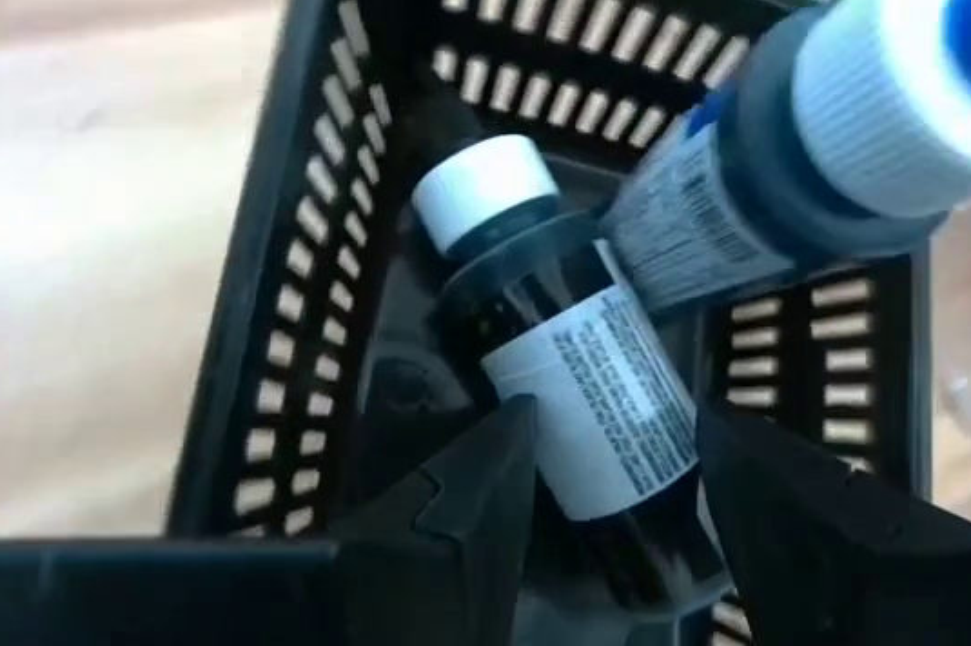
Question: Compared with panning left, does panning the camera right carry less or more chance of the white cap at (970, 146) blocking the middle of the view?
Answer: more

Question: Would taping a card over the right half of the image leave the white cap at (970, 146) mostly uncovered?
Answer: no

